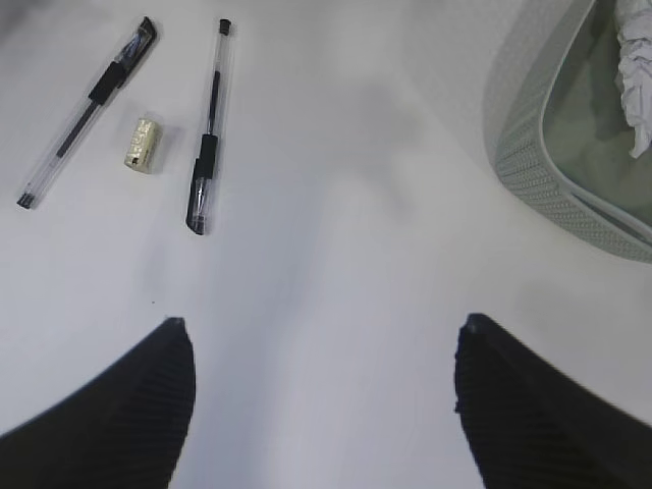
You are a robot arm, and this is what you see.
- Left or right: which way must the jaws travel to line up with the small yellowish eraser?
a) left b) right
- a
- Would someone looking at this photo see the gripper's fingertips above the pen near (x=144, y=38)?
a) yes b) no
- b
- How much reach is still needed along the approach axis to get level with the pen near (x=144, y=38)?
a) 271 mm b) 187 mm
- a
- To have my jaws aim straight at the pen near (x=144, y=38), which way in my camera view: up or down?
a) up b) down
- a
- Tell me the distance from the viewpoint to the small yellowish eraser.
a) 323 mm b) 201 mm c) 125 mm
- a
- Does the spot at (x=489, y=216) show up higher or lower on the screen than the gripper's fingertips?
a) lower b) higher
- b
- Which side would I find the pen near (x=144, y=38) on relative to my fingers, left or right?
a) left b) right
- a
